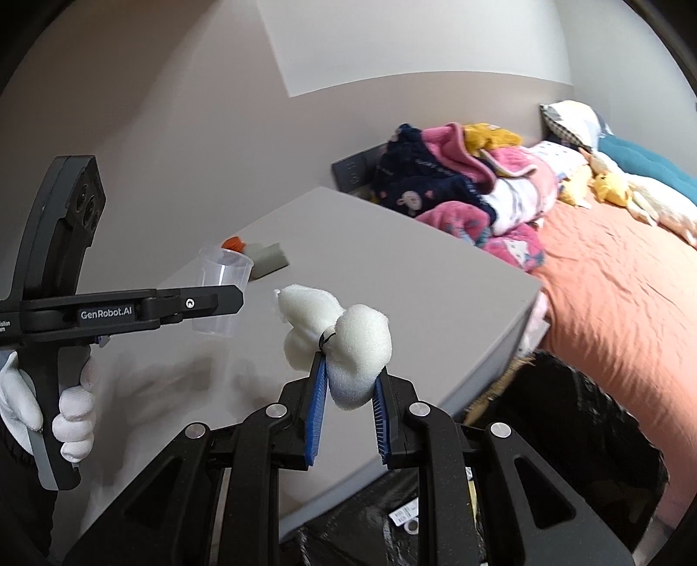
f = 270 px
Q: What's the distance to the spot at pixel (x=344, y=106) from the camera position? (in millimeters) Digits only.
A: 496
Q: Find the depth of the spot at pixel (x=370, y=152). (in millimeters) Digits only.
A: 584
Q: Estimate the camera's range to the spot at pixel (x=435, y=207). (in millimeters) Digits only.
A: 432
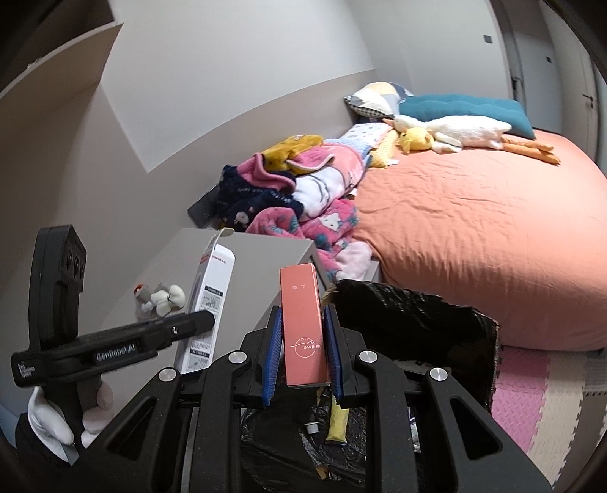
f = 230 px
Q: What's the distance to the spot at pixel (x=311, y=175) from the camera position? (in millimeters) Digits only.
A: 782
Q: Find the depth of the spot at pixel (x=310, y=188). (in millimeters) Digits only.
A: 741
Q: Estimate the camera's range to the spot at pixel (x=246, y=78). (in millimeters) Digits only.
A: 741
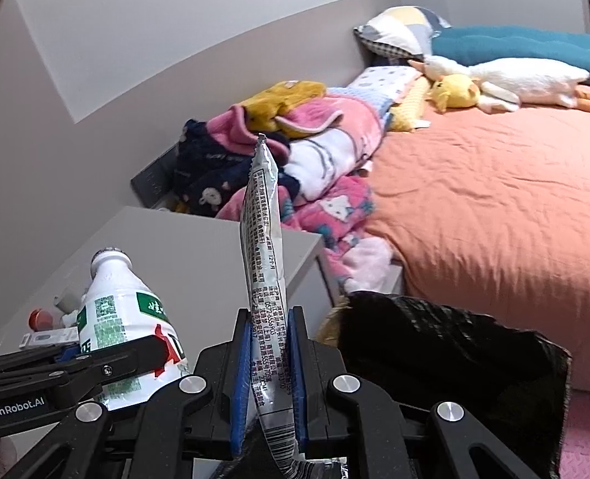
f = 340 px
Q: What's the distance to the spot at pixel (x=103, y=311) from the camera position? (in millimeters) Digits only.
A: 170
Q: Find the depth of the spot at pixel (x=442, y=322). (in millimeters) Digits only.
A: 382
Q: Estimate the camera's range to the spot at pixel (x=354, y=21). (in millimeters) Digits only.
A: 1467
